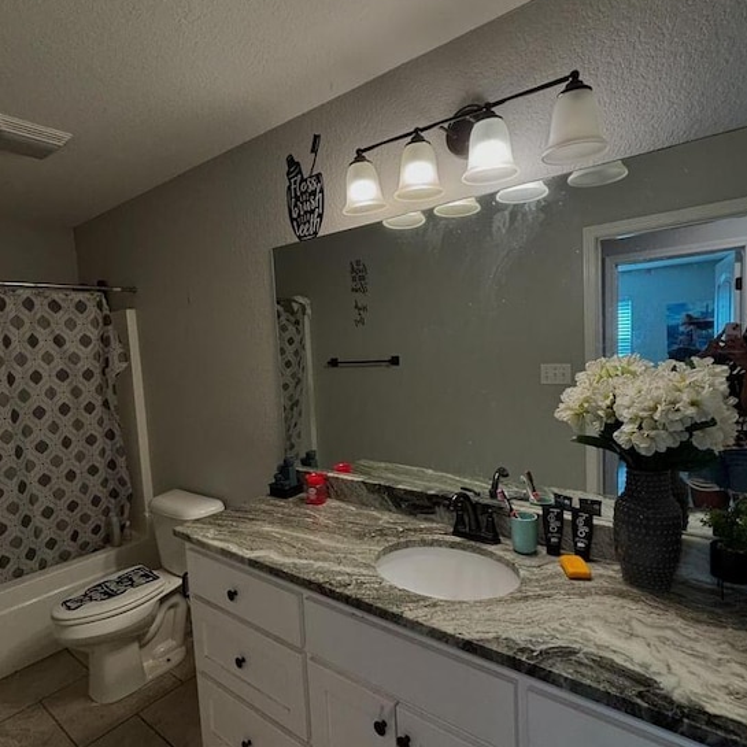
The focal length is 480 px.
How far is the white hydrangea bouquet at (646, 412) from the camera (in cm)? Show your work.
Opposite edges: (556, 407), (739, 418)
Physical size ≈ 37.2 cm
Size in the image = √((739 − 556)² + (418 − 407)²) = 183 px
Depth = focal length × physical size / size in the image = 480 × 37.2 / 183 = 97.6 cm
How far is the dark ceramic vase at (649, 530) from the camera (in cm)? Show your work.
Opposite edges: (654, 470), (642, 591)
Physical size ≈ 25.4 cm
Size in the image = √((654 − 642)² + (591 − 470)²) = 122 px
Depth = focal length × physical size / size in the image = 480 × 25.4 / 122 = 99.9 cm
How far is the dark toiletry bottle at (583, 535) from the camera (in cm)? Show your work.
Opposite edges: (583, 511), (583, 560)
Physical size ≈ 12.0 cm
Size in the image = 560 − 511 = 49 px
Depth = focal length × physical size / size in the image = 480 × 12.0 / 49 = 117.6 cm
